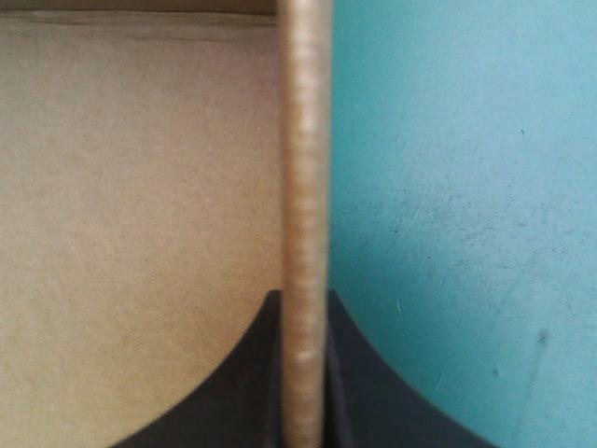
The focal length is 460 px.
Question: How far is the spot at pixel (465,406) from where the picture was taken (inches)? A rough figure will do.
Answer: 12 inches

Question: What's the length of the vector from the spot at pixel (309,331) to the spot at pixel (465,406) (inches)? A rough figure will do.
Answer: 11 inches

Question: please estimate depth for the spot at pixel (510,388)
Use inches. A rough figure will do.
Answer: 12 inches

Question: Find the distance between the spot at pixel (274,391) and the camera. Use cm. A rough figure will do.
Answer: 8 centimetres

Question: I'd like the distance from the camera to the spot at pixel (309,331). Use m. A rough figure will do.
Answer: 0.09 metres

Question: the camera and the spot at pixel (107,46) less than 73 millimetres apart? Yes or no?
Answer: No

